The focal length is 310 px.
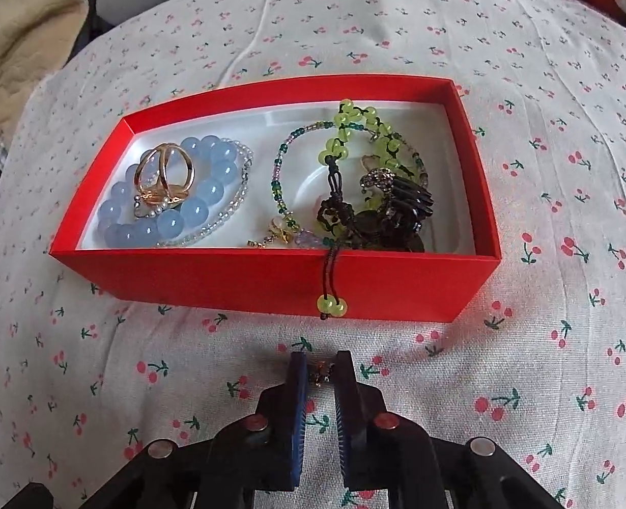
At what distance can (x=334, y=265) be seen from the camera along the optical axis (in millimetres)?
85

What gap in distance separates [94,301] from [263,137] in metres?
0.14

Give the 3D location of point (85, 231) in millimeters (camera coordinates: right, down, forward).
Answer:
(-116, -14, 129)

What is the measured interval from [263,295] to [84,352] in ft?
0.41

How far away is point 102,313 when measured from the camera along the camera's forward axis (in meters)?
0.15

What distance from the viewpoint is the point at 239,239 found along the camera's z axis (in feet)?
0.39

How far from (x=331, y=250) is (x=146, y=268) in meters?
0.07

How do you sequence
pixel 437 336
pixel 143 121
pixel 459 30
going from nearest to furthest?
pixel 437 336 → pixel 143 121 → pixel 459 30

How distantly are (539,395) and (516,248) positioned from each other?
2.72 inches

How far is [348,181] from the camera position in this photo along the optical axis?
4.90 inches

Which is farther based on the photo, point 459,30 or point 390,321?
point 459,30

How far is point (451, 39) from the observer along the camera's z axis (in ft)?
0.72

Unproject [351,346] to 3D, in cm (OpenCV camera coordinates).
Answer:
(1.6, 3.7, 12.4)

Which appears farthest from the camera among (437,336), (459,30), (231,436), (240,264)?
(459,30)

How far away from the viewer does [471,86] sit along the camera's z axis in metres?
0.18

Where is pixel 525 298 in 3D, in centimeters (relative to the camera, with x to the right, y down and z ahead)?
(9.3, 1.7, 11.4)

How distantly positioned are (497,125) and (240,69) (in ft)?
0.68

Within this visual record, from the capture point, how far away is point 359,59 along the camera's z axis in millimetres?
201

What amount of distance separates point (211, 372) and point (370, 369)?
0.07 meters

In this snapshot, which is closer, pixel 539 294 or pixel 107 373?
pixel 539 294

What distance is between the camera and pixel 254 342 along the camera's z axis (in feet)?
0.43

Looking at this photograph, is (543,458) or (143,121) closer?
(543,458)

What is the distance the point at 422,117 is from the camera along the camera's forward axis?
126 mm
